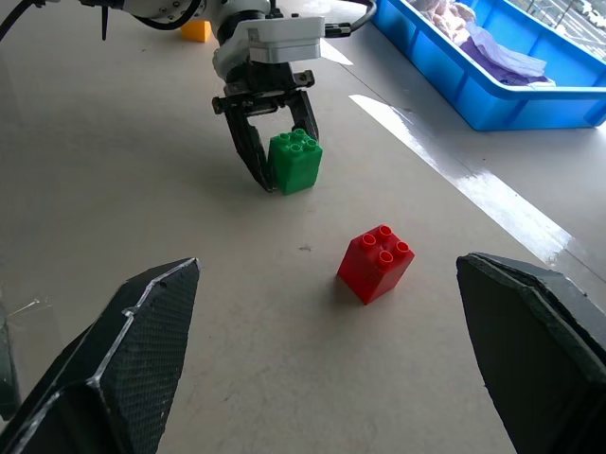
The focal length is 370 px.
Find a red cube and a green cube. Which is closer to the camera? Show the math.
Red cube: pixel (377, 259), depth ≈ 21.6 cm
Green cube: pixel (295, 155), depth ≈ 26.6 cm
Comparison: 21.6 < 26.6
Closer: red cube
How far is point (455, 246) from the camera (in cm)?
28.0
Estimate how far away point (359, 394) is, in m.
0.196
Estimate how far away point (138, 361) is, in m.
0.066
